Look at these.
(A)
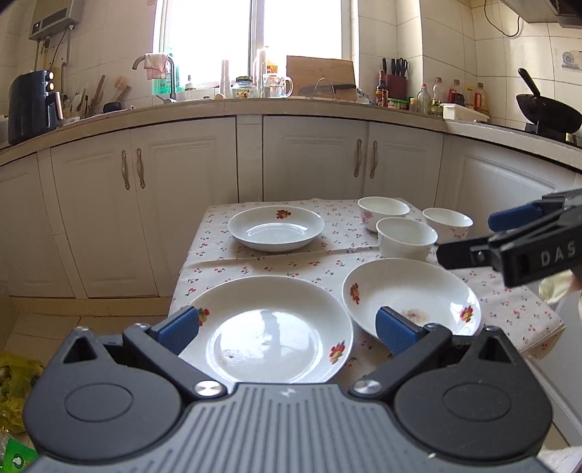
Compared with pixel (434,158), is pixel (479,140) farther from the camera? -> no
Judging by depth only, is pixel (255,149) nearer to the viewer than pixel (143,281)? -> yes
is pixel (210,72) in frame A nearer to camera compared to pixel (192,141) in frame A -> no
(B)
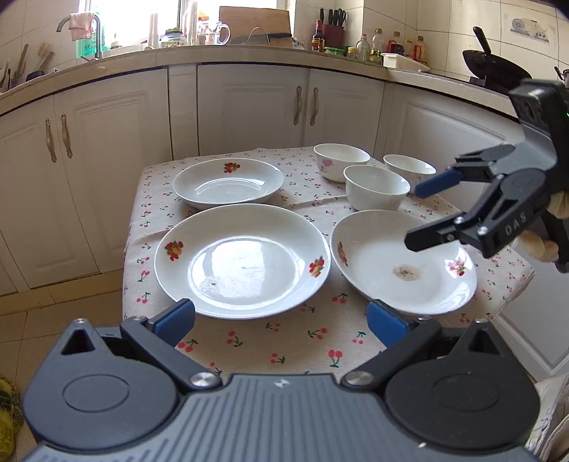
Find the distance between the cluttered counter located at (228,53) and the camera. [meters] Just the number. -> 0.611
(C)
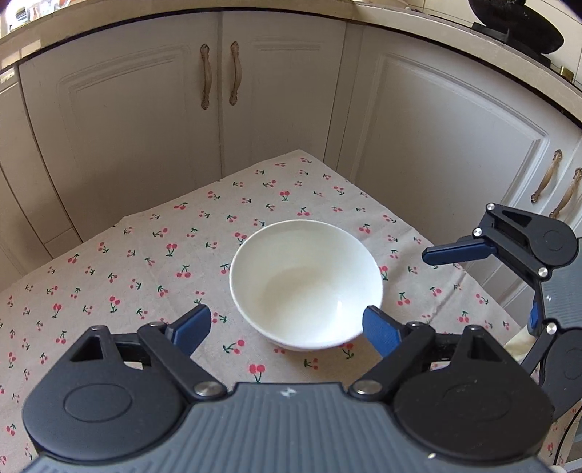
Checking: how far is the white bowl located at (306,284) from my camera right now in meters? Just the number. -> 0.245
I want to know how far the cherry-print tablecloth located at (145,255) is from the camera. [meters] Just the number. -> 0.252
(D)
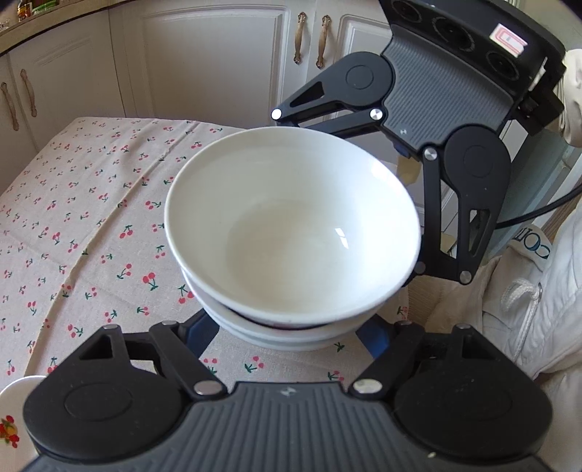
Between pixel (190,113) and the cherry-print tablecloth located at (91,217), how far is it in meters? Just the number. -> 0.644
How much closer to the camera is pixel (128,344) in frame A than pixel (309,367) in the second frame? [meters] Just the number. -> 0.115
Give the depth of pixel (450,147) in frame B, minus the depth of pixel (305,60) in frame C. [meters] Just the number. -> 0.187
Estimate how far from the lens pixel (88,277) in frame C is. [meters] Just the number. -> 0.226
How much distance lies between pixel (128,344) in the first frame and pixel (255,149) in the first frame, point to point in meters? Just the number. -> 0.859
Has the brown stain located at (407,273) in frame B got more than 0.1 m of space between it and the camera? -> yes
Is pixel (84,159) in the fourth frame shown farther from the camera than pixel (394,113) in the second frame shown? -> no
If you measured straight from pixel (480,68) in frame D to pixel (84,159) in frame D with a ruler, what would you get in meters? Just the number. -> 0.449
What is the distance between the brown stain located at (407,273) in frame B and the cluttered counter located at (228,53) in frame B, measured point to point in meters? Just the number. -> 0.720
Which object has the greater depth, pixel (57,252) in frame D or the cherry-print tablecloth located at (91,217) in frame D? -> cherry-print tablecloth located at (91,217) in frame D
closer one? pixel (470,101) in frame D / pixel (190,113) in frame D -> pixel (470,101) in frame D
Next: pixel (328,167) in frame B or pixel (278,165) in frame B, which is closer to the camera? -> pixel (328,167) in frame B
